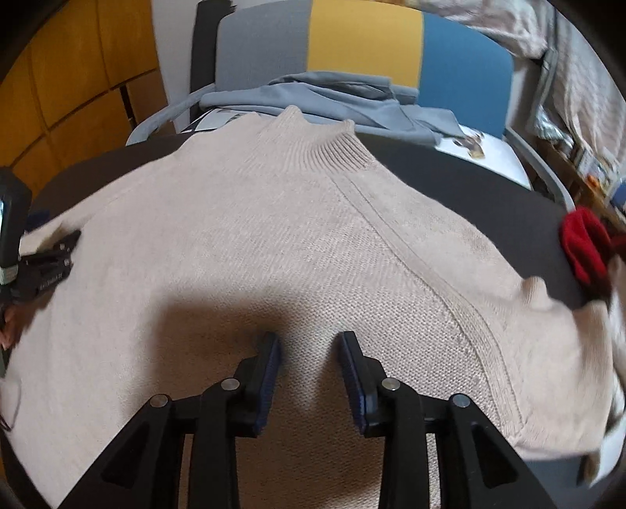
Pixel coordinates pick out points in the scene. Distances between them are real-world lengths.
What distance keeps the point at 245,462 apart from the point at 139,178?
312mm

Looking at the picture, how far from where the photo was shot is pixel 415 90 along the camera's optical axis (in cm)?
52.9

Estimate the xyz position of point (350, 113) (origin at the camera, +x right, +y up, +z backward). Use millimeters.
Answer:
(104, 396, -501)

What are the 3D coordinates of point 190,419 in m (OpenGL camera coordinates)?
(-0.038, -0.047, -0.060)

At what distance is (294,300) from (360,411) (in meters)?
0.07

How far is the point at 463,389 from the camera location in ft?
0.31

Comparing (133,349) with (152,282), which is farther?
(152,282)

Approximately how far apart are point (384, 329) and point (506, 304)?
0.335 ft

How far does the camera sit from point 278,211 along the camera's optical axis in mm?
182

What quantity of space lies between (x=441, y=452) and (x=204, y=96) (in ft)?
3.14

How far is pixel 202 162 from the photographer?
0.24 metres

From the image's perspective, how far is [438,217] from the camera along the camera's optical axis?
0.18m

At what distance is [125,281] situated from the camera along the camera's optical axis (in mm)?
147

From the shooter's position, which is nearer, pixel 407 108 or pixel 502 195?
pixel 502 195

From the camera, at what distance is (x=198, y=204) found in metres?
0.19

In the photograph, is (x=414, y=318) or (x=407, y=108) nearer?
(x=414, y=318)

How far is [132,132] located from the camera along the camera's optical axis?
18.01 inches

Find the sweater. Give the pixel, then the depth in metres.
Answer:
(313, 243), 0.160 metres
